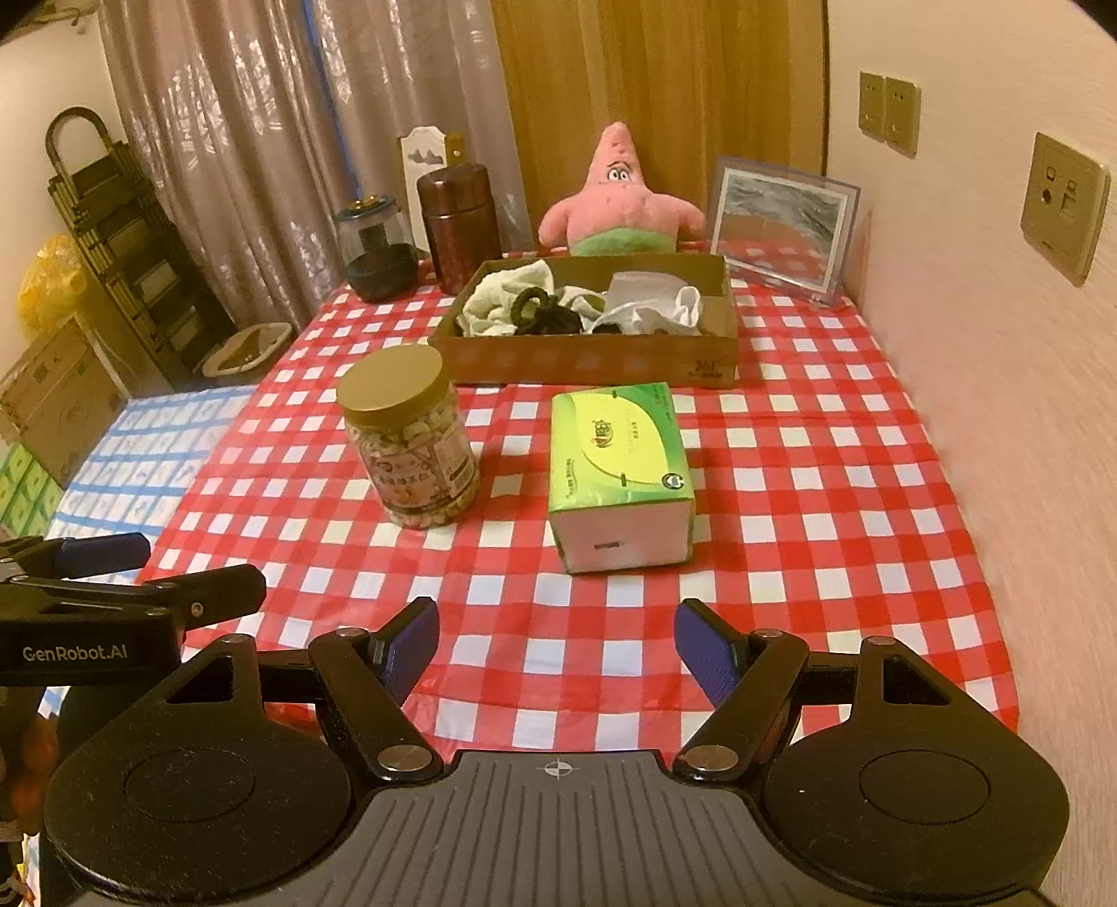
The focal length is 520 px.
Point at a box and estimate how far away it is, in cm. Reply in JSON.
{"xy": [622, 492], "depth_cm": 34.3}
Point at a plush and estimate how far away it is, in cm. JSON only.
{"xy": [614, 215], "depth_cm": 65.1}
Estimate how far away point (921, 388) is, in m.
0.463
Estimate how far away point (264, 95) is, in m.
1.257
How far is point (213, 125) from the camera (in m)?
1.305
